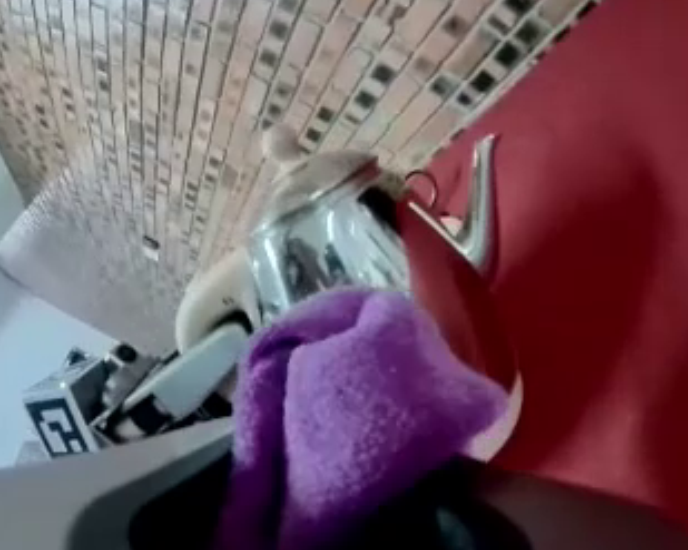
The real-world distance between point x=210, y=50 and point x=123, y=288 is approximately 2.49 m.
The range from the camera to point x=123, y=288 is 2.50 m.
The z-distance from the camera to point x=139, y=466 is 0.07 m.
